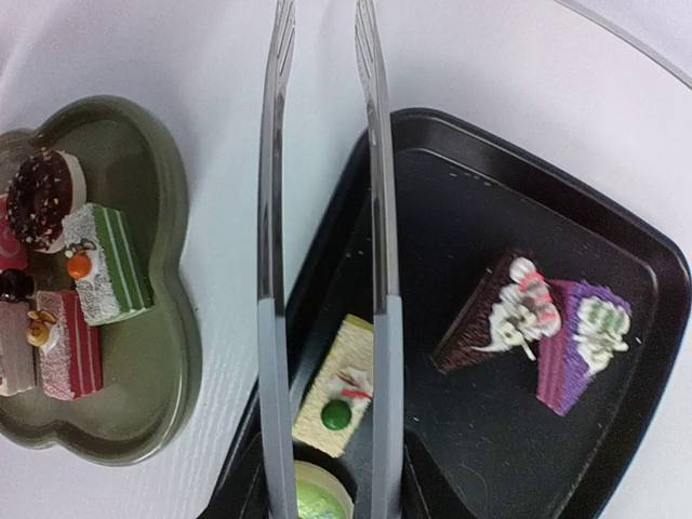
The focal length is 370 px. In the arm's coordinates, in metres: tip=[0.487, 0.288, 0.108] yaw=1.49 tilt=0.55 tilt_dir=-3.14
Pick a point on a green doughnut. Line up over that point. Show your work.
Green doughnut: pixel (321, 500)
Where the gripper would land: (344, 388)
Error right in the image ≈ -0.013 m
Error up in the image ≈ -0.067 m
Image right, in the arm's axes = (cos(yaw), sin(yaw)) = (cos(1.49), sin(1.49)) = (0.081, 0.997)
Image up, in the arm's axes = (-sin(yaw), cos(yaw)) = (-0.997, 0.081)
Move = error right · image right + error up · image up = -0.013 · (0.081, 0.997) + (-0.067) · (-0.997, 0.081) = (0.066, -0.018) m
New position = tip + move = (0.487, 0.288) + (0.066, -0.018) = (0.553, 0.270) m
Distance to move = √(0.066² + (-0.018)²) = 0.068 m
Lined up before moving (within 0.02 m)? 0.068 ≥ 0.02, so no
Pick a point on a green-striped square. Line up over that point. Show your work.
Green-striped square: pixel (109, 265)
Where the gripper would land: (344, 388)
Error right in the image ≈ -0.125 m
Error up in the image ≈ 0.058 m
Image right, in the arm's axes = (cos(yaw), sin(yaw)) = (cos(1.49), sin(1.49)) = (0.081, 0.997)
Image up, in the arm's axes = (-sin(yaw), cos(yaw)) = (-0.997, 0.081)
Move = error right · image right + error up · image up = -0.125 · (0.081, 0.997) + 0.058 · (-0.997, 0.081) = (-0.068, -0.120) m
New position = tip + move = (0.487, 0.288) + (-0.068, -0.120) = (0.419, 0.168) m
Distance to move = √((-0.068)² + (-0.120)²) = 0.138 m
Lined up before moving (within 0.02 m)? 0.138 ≥ 0.02, so no
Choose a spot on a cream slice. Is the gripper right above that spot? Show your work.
Cream slice: pixel (334, 395)
Where the gripper would land: (344, 388)
Error right in the image ≈ -0.004 m
Error up in the image ≈ -0.003 m
Image right, in the arm's axes = (cos(yaw), sin(yaw)) = (cos(1.49), sin(1.49)) = (0.081, 0.997)
Image up, in the arm's axes = (-sin(yaw), cos(yaw)) = (-0.997, 0.081)
Move = error right · image right + error up · image up = -0.004 · (0.081, 0.997) + (-0.003) · (-0.997, 0.081) = (0.003, -0.004) m
New position = tip + move = (0.487, 0.288) + (0.003, -0.004) = (0.490, 0.284) m
Distance to move = √(0.003² + (-0.004)²) = 0.005 m
Lined up (within 0.02 m)? 0.005 < 0.02, so yes
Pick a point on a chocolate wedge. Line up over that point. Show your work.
Chocolate wedge: pixel (496, 316)
Where the gripper would land: (344, 388)
Error right in the image ≈ 0.073 m
Error up in the image ≈ 0.030 m
Image right, in the arm's axes = (cos(yaw), sin(yaw)) = (cos(1.49), sin(1.49)) = (0.081, 0.997)
Image up, in the arm's axes = (-sin(yaw), cos(yaw)) = (-0.997, 0.081)
Move = error right · image right + error up · image up = 0.073 · (0.081, 0.997) + 0.030 · (-0.997, 0.081) = (-0.024, 0.075) m
New position = tip + move = (0.487, 0.288) + (-0.024, 0.075) = (0.463, 0.363) m
Distance to move = √((-0.024)² + 0.075²) = 0.079 m
Lined up before moving (within 0.02 m)? 0.079 ≥ 0.02, so no
